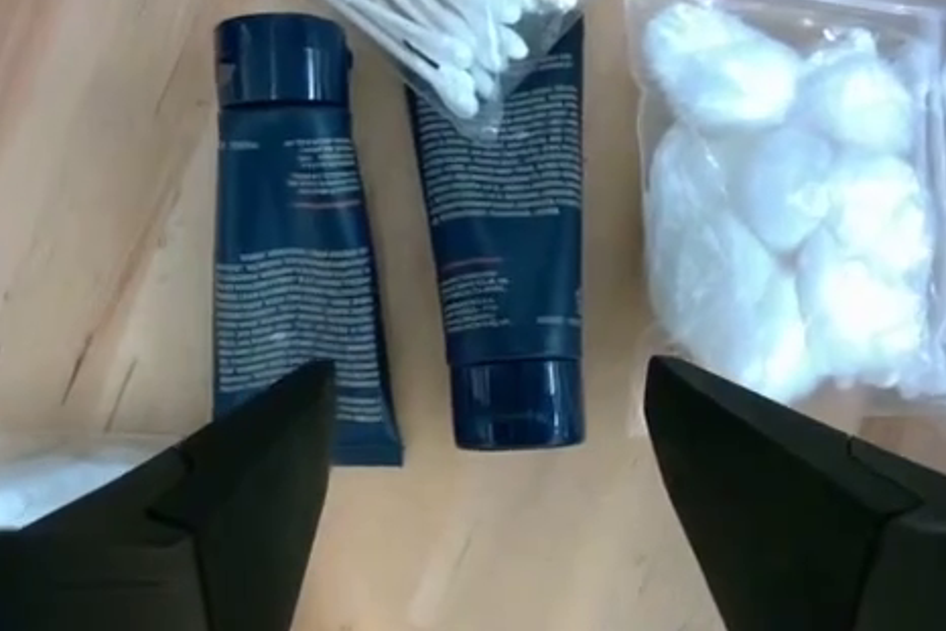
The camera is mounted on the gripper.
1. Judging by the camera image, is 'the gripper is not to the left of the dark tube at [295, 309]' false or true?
True
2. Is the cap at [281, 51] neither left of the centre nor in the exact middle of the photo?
No
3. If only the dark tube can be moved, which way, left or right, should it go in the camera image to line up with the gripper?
Right
